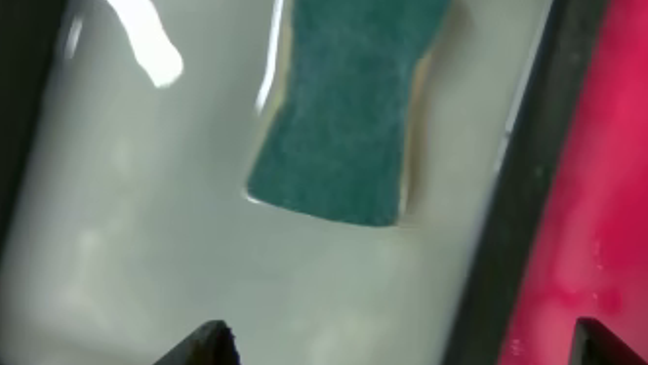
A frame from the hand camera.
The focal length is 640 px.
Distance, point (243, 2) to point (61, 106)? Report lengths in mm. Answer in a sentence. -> distance from point (243, 2) to point (61, 106) is roughly 77 millimetres
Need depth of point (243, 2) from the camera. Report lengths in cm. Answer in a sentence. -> From where the picture was taken, point (243, 2) is about 23.6 centimetres away.
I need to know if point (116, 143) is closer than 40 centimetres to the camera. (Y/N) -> Y
